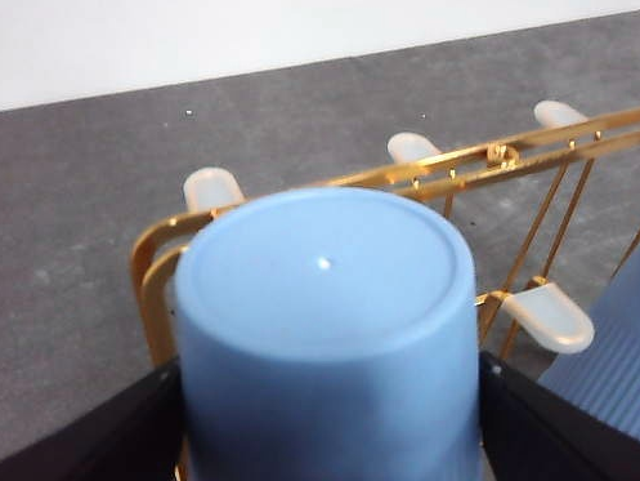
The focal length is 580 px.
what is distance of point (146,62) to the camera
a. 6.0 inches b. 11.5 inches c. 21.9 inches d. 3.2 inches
c
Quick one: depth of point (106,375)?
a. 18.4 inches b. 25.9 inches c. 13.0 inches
c
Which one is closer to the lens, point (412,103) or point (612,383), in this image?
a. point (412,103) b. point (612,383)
b
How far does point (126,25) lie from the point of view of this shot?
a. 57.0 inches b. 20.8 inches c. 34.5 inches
b
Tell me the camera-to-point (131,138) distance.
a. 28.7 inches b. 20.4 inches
b
